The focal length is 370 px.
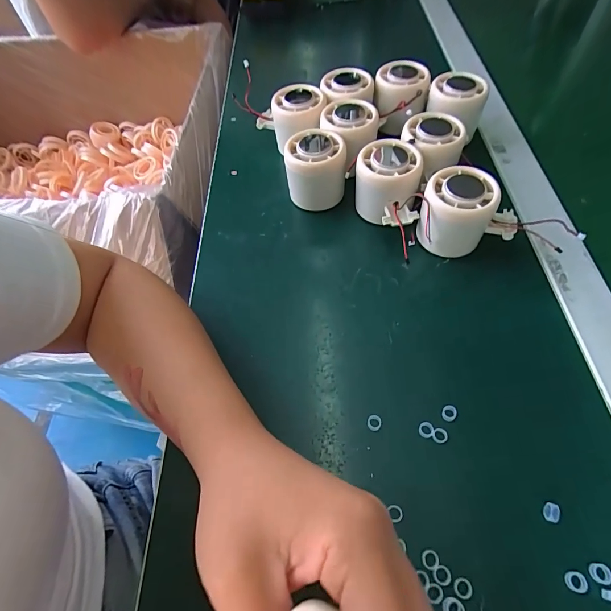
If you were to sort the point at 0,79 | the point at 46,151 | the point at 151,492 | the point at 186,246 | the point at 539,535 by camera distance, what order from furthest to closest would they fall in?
the point at 46,151, the point at 0,79, the point at 186,246, the point at 151,492, the point at 539,535

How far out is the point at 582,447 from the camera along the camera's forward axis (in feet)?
0.774

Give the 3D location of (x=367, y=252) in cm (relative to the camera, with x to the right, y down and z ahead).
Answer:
(5.5, -4.8, 33.4)

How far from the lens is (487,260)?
0.312 m

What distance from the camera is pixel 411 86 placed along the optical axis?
1.235 ft

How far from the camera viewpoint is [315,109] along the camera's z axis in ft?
1.185

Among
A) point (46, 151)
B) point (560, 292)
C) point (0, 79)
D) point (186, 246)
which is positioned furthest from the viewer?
point (46, 151)

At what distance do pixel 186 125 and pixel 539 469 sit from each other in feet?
1.709

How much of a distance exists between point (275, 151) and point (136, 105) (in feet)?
1.584

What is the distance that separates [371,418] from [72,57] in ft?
2.567

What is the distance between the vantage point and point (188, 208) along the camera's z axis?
45.1cm

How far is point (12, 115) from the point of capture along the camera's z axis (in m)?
0.781

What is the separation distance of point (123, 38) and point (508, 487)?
0.802m

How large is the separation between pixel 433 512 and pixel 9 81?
98.2 centimetres

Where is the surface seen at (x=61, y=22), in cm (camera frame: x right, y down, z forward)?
(-38.7, -44.9, 59.2)

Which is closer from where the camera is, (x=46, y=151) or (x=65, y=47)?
(x=65, y=47)

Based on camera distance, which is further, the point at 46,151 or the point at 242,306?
the point at 46,151

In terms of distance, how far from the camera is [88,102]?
2.435 feet

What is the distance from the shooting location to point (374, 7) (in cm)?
63.9

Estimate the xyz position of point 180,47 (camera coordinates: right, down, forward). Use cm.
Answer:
(-21.1, -43.3, 62.6)

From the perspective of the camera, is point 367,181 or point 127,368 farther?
point 367,181

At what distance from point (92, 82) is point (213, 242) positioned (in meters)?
0.583

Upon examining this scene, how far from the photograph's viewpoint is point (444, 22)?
32.57 inches
